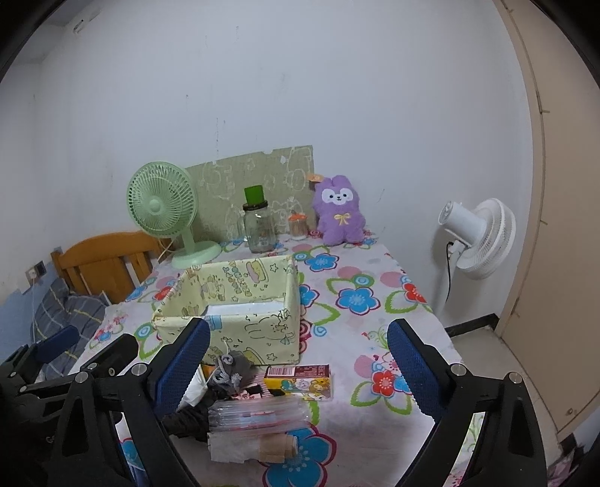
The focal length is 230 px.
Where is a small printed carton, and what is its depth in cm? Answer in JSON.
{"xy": [298, 383], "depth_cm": 22.3}
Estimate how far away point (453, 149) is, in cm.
64.0
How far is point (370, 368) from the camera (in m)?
0.272
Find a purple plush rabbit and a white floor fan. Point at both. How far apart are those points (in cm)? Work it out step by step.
Purple plush rabbit: pixel (338, 211), depth ≈ 62.5 cm
White floor fan: pixel (476, 239), depth ≈ 57.7 cm
Offset in the image plane ≈ 46.6 cm
Depth offset = 62.5 - 57.7 = 4.8 cm
Distance = √(offset in the image plane² + depth offset²) = √(46.6² + 4.8²) = 46.8 cm
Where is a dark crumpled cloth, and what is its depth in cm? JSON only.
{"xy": [187, 416], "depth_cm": 19.0}
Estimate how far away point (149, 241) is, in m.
0.746
